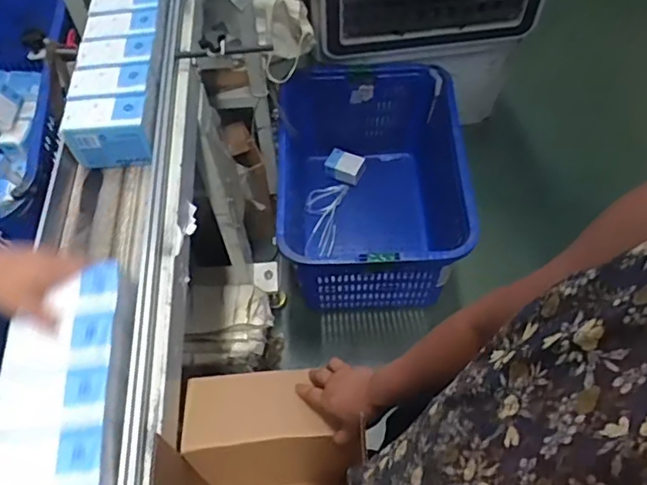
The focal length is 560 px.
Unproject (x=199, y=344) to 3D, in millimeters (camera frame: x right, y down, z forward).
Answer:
(-317, 262, 1443)

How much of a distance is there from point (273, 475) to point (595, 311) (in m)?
0.822

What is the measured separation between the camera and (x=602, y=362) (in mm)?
257

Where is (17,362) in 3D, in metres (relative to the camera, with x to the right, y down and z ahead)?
(-0.345, 0.136, 0.633)

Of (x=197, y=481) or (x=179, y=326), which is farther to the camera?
(x=197, y=481)

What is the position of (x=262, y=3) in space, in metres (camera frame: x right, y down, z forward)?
(-0.163, -0.636, 1.494)

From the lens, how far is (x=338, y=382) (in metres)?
0.753

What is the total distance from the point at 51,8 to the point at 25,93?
0.878 feet

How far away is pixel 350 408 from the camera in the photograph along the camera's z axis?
697 millimetres

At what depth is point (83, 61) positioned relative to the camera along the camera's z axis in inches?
35.13

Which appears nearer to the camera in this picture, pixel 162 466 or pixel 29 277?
pixel 29 277

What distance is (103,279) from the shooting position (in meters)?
0.674

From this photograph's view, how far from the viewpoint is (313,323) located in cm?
180.0

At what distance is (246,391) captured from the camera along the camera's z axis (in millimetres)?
805

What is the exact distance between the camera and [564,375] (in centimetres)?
27.0

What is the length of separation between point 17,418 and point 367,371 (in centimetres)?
41.6

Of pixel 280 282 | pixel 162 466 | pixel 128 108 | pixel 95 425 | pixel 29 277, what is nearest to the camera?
pixel 95 425

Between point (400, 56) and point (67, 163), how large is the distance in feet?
4.139

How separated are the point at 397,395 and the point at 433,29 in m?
1.433

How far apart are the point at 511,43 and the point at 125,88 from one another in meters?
1.519

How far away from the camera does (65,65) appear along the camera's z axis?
1025mm

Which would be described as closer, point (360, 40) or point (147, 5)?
point (147, 5)

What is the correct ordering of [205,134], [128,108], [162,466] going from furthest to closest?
[205,134] → [162,466] → [128,108]
